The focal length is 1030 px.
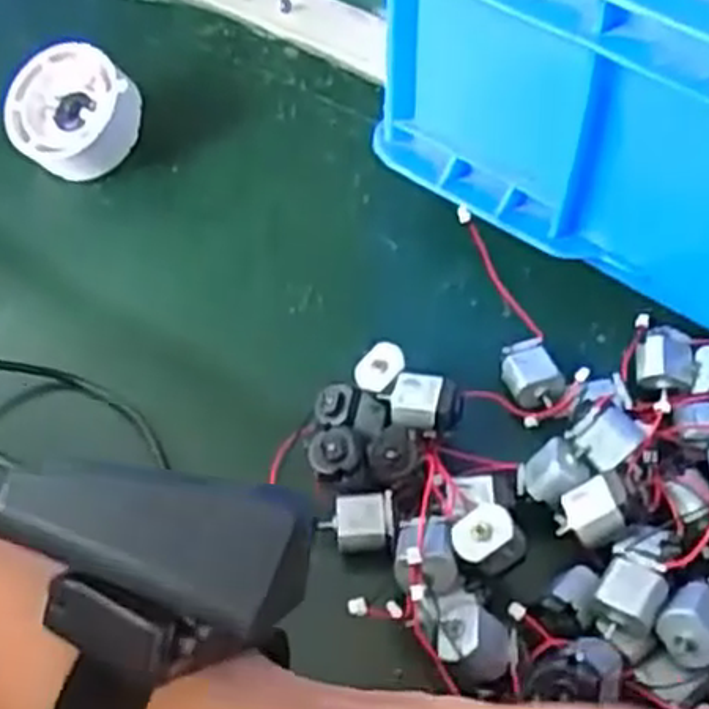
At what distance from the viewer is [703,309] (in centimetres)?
37.4

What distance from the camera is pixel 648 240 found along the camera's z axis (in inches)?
14.68

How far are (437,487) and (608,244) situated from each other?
115mm

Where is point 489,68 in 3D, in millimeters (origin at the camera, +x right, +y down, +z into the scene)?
(49, -104, 368)

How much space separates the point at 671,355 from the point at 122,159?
250 millimetres

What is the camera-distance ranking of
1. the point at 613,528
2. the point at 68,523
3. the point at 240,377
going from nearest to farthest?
the point at 68,523 → the point at 613,528 → the point at 240,377

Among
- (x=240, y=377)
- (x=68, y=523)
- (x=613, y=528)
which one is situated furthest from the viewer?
(x=240, y=377)

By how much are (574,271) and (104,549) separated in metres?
0.23

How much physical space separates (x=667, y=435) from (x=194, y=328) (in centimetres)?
19.0

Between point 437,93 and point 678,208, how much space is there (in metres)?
0.10

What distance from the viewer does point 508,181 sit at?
1.301 ft

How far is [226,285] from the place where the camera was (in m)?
0.43

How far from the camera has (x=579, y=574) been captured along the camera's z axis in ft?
1.07

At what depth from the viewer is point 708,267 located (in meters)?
0.36

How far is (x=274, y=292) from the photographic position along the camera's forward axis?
0.43 metres

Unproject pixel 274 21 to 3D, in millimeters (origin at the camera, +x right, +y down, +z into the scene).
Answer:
(-41, -174, 530)

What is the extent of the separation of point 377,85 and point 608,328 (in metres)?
0.17

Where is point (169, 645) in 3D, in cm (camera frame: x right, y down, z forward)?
(-4.0, 6.2, 22.3)

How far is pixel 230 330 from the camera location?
41.9cm

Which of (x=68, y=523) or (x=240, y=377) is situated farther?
(x=240, y=377)

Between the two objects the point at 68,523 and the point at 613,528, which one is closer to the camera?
the point at 68,523

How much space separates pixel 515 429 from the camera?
1.238 ft
